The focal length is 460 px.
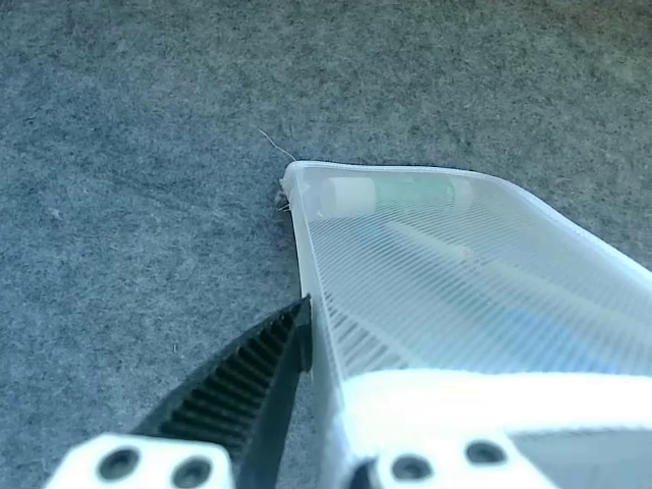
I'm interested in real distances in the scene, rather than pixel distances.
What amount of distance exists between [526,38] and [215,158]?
8.42 inches

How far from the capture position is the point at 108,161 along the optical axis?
0.854 feet

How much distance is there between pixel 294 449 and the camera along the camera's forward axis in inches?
9.21

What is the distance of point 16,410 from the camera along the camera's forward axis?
22.9 cm

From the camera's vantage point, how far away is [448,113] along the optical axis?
0.929 ft

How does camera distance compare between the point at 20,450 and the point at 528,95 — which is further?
the point at 528,95

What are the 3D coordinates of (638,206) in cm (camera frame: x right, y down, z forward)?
(18.8, -2.3, 27.9)

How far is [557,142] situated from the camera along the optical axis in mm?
285

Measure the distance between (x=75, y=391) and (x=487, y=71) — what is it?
29.8cm

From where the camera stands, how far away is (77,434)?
22.8 cm

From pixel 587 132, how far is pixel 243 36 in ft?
0.726

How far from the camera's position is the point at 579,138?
286 mm

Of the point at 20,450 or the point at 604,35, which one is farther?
the point at 604,35

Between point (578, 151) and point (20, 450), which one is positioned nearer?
point (20, 450)

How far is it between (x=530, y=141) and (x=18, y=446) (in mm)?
326

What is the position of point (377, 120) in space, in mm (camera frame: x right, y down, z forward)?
(30, -75, 278)

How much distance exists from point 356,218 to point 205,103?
0.376ft

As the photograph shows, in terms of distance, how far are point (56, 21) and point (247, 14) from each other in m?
0.114

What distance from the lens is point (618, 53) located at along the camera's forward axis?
30.4 centimetres

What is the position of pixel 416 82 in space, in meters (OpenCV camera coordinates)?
(0.055, -0.101, 0.286)

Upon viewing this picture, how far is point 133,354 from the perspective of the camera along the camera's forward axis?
239 mm
